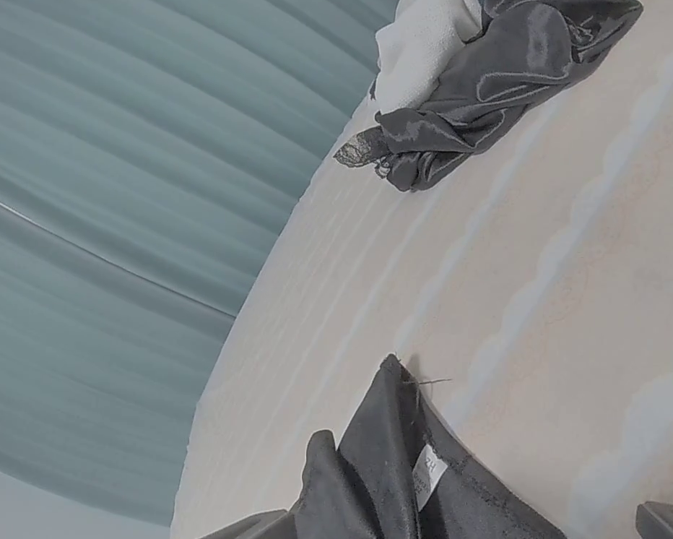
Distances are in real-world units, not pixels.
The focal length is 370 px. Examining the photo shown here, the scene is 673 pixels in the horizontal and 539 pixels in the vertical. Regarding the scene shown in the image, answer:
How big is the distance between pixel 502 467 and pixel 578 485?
34mm

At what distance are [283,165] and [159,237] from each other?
594 mm

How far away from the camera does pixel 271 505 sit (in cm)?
30.8

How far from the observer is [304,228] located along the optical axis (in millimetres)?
841

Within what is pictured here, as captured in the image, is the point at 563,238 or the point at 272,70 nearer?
the point at 563,238

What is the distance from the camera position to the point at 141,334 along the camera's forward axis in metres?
1.737

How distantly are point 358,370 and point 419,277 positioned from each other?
0.080 metres

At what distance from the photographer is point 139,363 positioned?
1.779m

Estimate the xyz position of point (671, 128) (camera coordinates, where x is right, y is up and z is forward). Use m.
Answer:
(0.131, 0.066, 0.110)

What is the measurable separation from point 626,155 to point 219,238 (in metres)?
1.640

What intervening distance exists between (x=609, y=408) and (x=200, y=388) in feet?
6.614

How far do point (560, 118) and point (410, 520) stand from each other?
0.736 ft

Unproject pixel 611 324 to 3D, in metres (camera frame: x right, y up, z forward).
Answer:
(0.091, -0.017, 0.102)

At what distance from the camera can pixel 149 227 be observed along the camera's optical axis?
1.591 metres

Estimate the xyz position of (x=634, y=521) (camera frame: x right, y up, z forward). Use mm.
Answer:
(76, -67, 64)

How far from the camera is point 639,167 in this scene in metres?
0.119

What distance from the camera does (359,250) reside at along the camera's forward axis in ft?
1.280

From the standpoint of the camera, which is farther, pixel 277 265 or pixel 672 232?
pixel 277 265

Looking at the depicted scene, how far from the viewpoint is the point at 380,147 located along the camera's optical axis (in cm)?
33.7

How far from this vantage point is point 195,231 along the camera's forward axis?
1.621 metres

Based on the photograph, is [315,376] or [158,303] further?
[158,303]

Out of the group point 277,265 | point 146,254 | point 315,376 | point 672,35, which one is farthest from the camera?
point 146,254

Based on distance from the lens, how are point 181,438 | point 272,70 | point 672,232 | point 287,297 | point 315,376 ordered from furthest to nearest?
point 181,438
point 272,70
point 287,297
point 315,376
point 672,232
